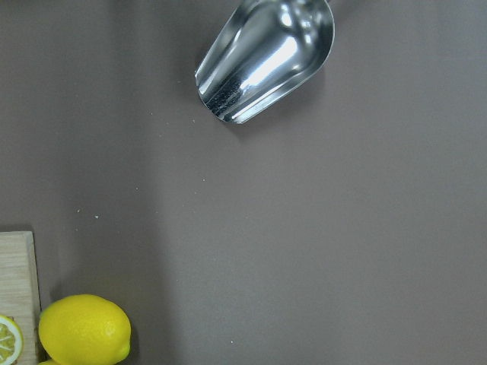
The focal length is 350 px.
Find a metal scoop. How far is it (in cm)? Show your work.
Position in the image: (265, 58)
Edges: (230, 16), (300, 86)
Apparent size = √((300 − 230)² + (86 − 16)²) = 99 px
True size ≈ 9.4 cm
Depth = focal length × true size ÷ apparent size = 350 × 9.4 ÷ 99 = 33.2 cm
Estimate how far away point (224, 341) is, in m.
0.384
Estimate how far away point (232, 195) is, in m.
0.375
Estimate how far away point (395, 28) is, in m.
0.373
